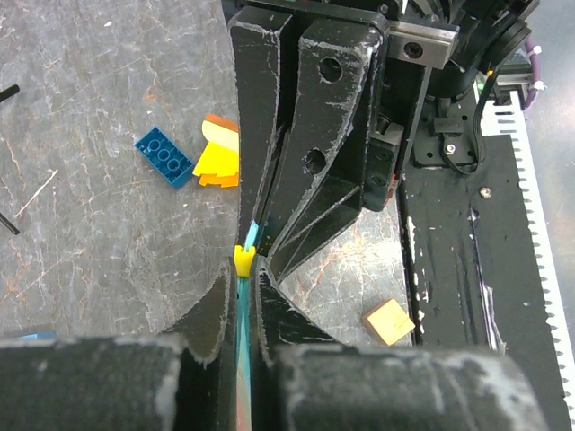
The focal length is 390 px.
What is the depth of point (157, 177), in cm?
42.4
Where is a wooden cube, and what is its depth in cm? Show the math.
Pixel: (387, 322)
Edges: (372, 333), (405, 311)
Size in pixels = √((405 − 372)² + (333 − 311)²) = 40 px
Real size ≈ 3.4 cm
Distance from the camera = focal length × real size ÷ size in pixels = 390 × 3.4 ÷ 40 = 33.1 cm
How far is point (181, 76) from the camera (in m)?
0.456
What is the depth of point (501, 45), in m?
0.296
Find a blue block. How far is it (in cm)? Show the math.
Pixel: (165, 156)
Edges: (155, 167), (176, 147)
Size in pixels = √((176 − 155)² + (167 − 147)²) = 29 px
Real size ≈ 3.0 cm
Distance from the camera = focal length × real size ÷ size in pixels = 390 × 3.0 ÷ 29 = 40.3 cm
